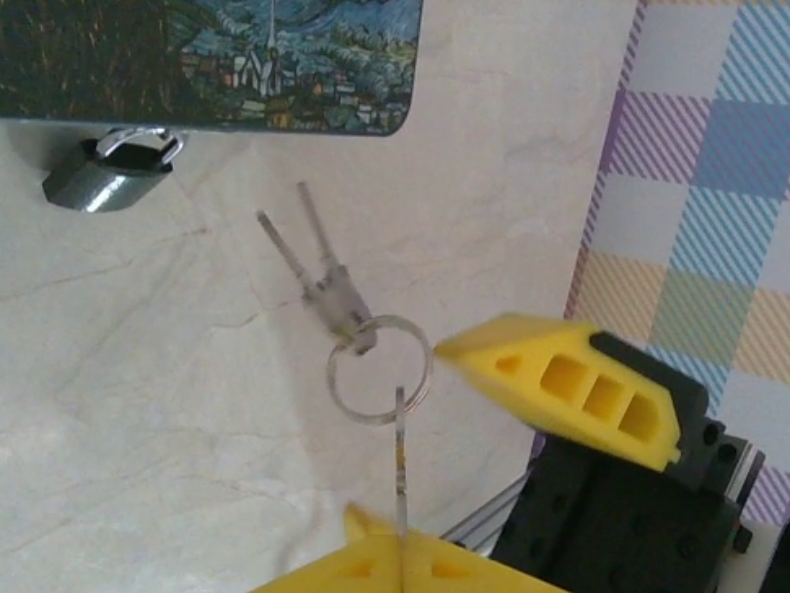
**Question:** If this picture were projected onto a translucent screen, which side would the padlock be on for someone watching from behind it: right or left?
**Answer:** right

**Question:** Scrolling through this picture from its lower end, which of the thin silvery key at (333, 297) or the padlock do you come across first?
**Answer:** the thin silvery key

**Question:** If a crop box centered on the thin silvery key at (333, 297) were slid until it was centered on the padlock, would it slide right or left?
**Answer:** left

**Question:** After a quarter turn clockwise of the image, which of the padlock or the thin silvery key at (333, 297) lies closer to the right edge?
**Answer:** the padlock

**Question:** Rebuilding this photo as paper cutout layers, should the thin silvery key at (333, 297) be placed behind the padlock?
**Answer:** yes

